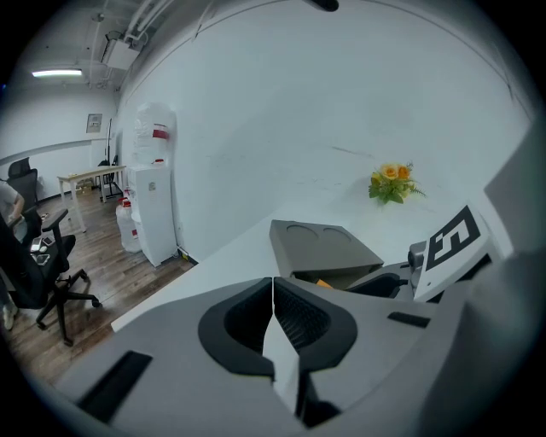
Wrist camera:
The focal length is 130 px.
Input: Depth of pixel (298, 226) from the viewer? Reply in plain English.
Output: The estimated depth of pixel (298, 226) from the camera is 327 mm.
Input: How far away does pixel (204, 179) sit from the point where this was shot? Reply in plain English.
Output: The distance from the camera to pixel (204, 179) is 696 mm.
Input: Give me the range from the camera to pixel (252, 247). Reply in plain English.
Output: Pixel (252, 247) is at a depth of 282 mm.
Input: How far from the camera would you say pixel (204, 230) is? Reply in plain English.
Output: From where the picture was taken, pixel (204, 230) is about 825 mm away.
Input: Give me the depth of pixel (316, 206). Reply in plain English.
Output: The picture puts pixel (316, 206) at a depth of 506 mm.
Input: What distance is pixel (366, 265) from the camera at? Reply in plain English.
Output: From the viewpoint of this photo, pixel (366, 265) is 214 mm away.
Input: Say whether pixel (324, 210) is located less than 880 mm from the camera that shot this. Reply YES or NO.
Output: YES.
